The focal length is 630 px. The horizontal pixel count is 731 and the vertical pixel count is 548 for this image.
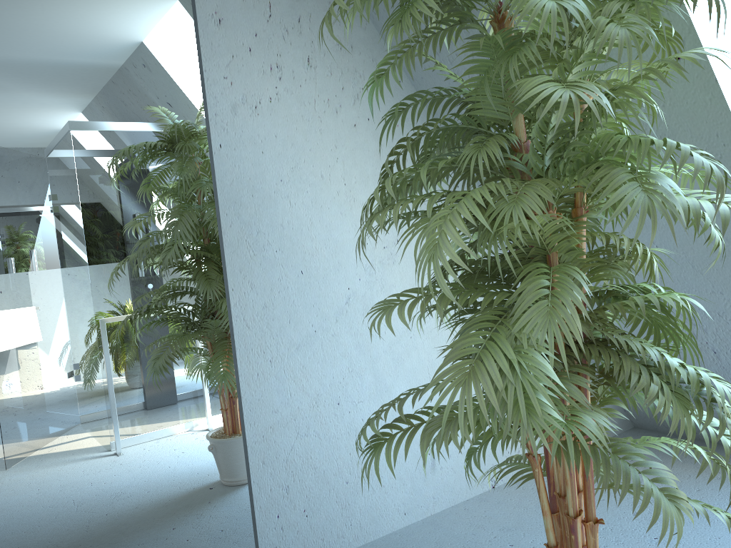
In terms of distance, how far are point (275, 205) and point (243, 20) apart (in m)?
0.65

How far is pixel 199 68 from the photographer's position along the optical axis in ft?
7.00

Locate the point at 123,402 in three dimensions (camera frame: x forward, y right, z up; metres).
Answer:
(1.97, -0.76, -0.40)

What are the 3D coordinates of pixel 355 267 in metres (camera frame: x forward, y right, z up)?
(2.45, -0.04, 0.02)

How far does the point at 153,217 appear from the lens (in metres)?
2.04

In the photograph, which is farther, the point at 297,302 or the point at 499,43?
the point at 297,302

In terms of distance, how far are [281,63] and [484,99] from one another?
42.8 inches

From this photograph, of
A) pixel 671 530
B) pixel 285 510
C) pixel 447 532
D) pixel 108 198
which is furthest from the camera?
pixel 447 532

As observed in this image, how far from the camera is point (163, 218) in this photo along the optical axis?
205 centimetres

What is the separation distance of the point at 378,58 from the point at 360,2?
1311 mm

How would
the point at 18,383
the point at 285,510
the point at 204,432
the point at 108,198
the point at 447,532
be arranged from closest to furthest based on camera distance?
the point at 18,383 → the point at 108,198 → the point at 204,432 → the point at 285,510 → the point at 447,532

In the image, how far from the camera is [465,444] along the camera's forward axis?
276 centimetres

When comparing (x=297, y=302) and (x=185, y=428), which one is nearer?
(x=185, y=428)

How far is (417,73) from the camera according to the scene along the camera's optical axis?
2565mm

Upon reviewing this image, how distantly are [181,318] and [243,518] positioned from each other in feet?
2.40

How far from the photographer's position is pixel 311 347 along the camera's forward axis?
2337mm

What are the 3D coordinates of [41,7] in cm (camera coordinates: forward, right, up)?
(186, -95, 78)

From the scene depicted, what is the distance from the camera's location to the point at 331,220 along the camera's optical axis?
2396 millimetres

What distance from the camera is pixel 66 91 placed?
6.22ft

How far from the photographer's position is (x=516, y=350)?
1.20 metres

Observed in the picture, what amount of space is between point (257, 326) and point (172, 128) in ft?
2.37

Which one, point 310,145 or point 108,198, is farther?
point 310,145

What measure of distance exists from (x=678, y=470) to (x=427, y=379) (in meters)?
1.24
